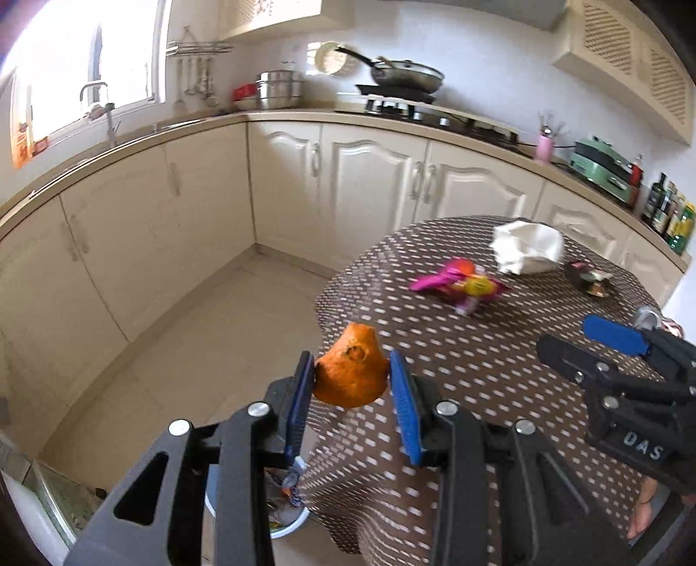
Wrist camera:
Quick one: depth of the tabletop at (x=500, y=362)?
0.171 m.

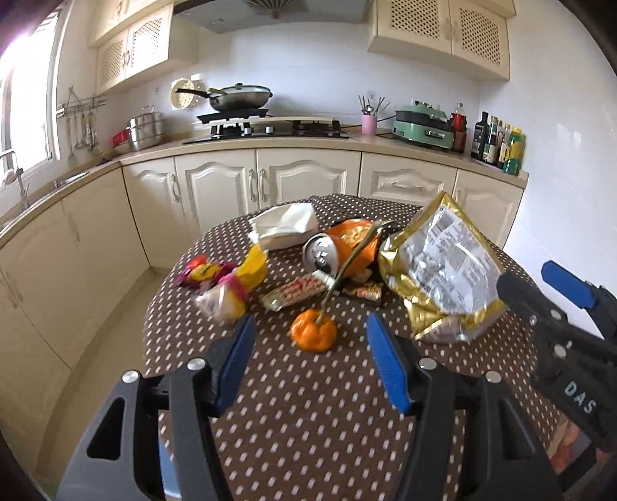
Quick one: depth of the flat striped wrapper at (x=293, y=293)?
0.244 m.

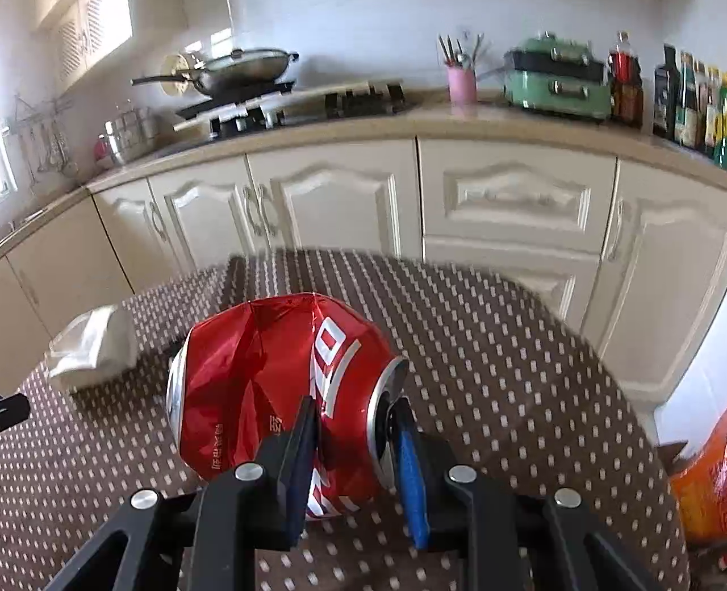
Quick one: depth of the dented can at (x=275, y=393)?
0.127 m.

